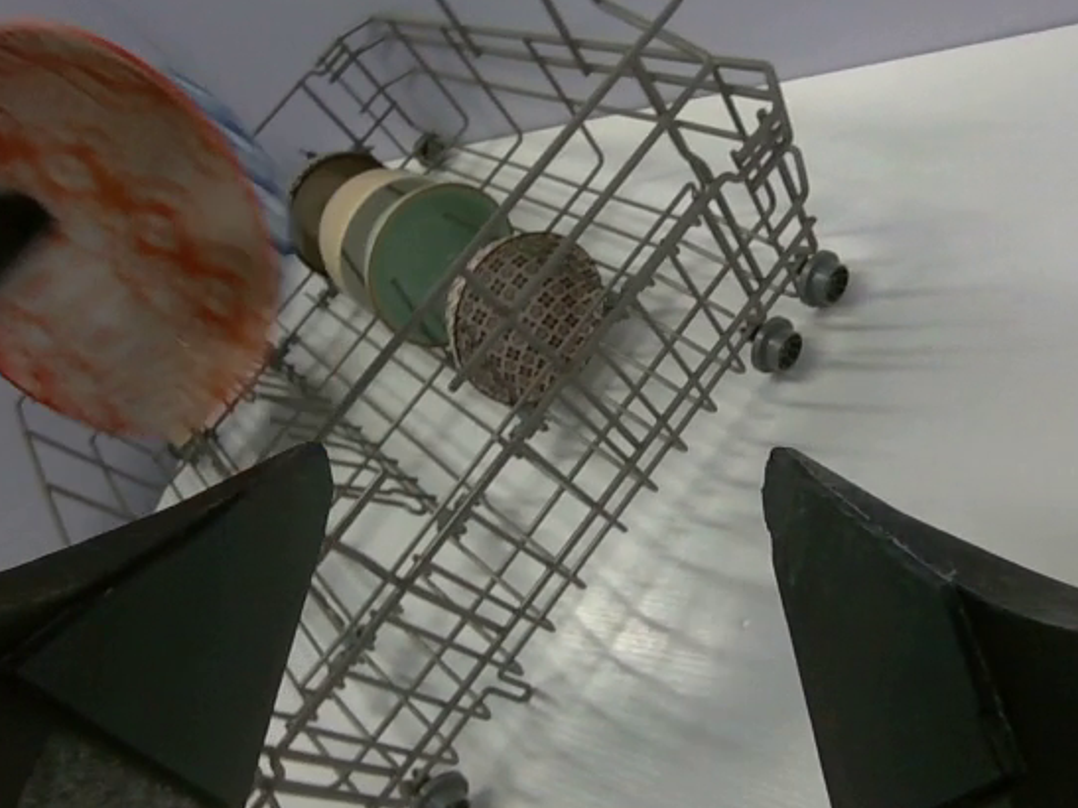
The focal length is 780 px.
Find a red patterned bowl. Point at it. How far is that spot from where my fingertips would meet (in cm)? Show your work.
Where the fingertips would meet: pixel (541, 464), depth: about 14.9 cm
Red patterned bowl: pixel (131, 322), depth: about 23.1 cm
Ahead = object depth - fingertip depth = 23.1 - 14.9 = 8.2 cm
Right of the fingertips: about -12.6 cm
Down from the fingertips: about -3.2 cm
Distance = sqrt(ahead^2 + right^2 + down^2) = sqrt(8.2^2 + (-12.6)^2 + (-3.2)^2) = 15.4 cm
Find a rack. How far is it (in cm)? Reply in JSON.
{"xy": [604, 146], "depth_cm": 67.0}
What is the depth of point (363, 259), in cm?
56.4
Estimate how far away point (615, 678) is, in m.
0.440
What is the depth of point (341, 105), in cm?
79.2
